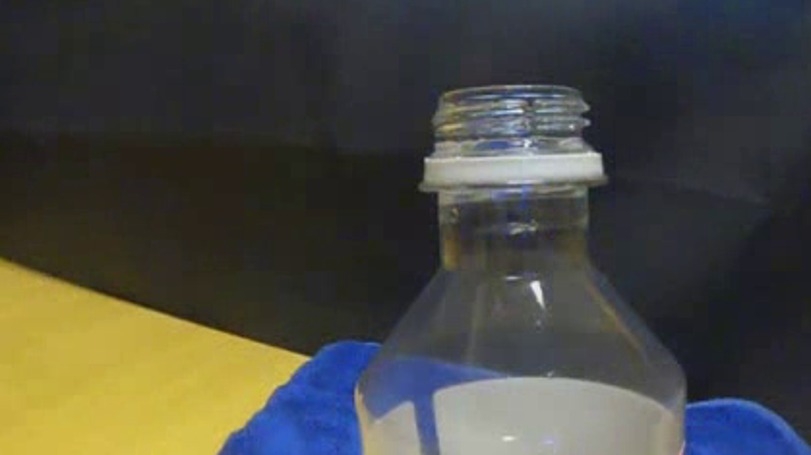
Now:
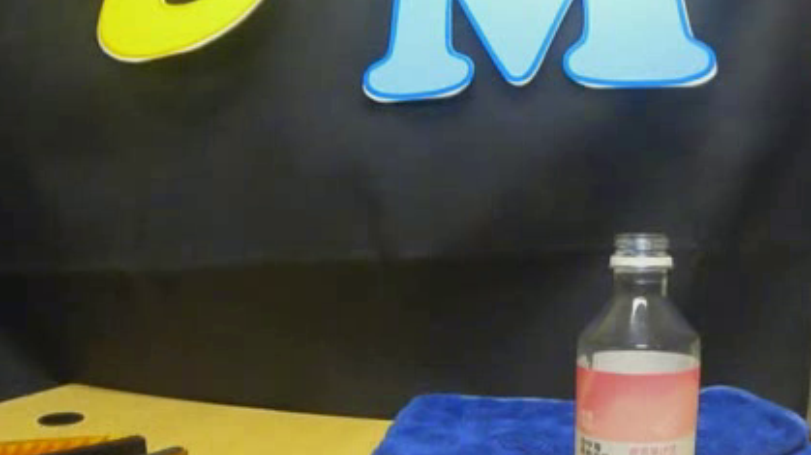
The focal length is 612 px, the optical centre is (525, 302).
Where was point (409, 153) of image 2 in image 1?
[381, 15]
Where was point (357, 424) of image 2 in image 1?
[263, 360]
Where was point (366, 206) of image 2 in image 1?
[312, 79]
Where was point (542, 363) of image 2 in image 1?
hidden
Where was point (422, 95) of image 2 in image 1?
out of view
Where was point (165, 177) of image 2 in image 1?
[93, 31]
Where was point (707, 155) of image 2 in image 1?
[798, 79]
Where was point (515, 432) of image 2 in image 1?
hidden
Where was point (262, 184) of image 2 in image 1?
[193, 44]
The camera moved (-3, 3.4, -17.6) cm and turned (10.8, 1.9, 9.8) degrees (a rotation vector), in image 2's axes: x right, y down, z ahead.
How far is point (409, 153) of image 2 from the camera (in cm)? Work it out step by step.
Match in image 1: (381, 15)
Lens distortion: too large to triangulate
Depth ≈ 58.6 cm
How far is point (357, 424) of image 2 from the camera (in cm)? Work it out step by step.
Match in image 1: (263, 360)
Lens distortion: too large to triangulate
Depth ≈ 59.4 cm
